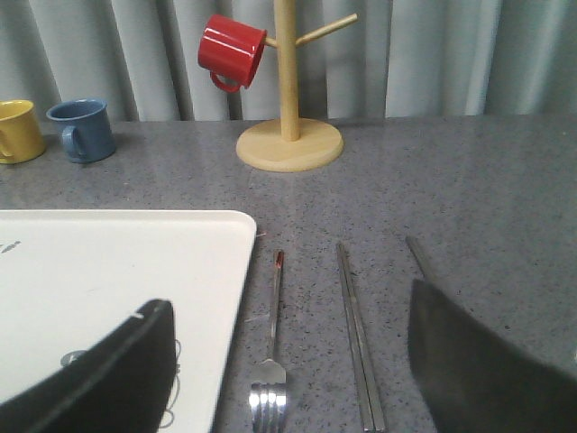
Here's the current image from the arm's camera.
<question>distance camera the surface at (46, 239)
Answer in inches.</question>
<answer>The range from the camera to the surface at (46, 239) is 18.0 inches.</answer>
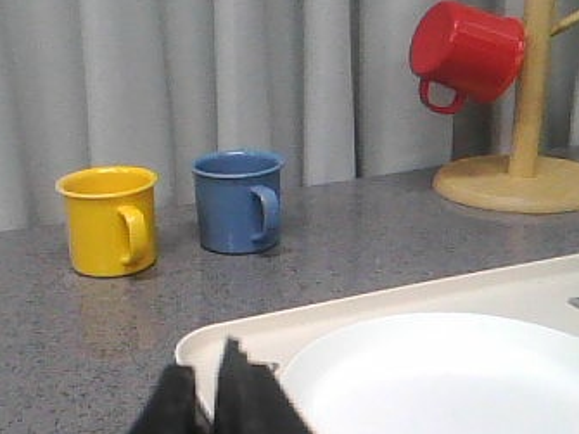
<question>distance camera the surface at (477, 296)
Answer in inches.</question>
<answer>The range from the camera to the surface at (477, 296) is 23.2 inches.</answer>
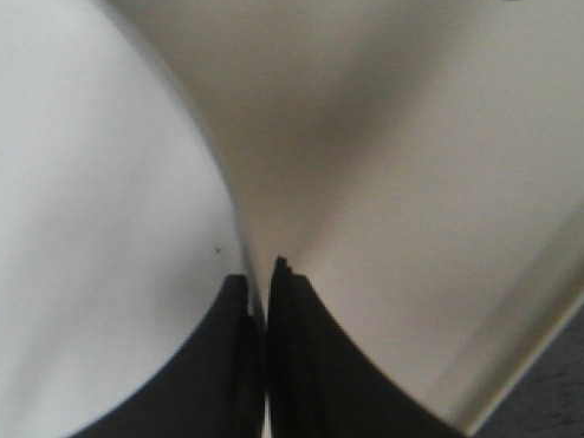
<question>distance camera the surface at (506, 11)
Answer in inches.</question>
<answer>The range from the camera to the surface at (506, 11) is 8.3 inches.</answer>
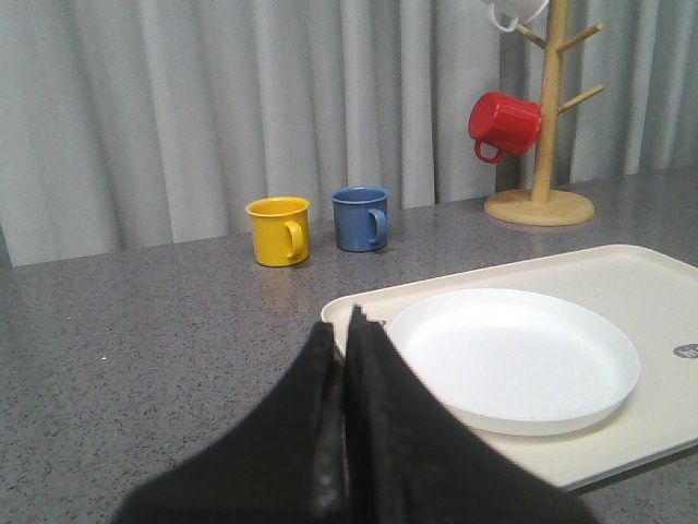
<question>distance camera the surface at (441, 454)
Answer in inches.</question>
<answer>The range from the camera to the surface at (441, 454) is 2.7 inches.</answer>
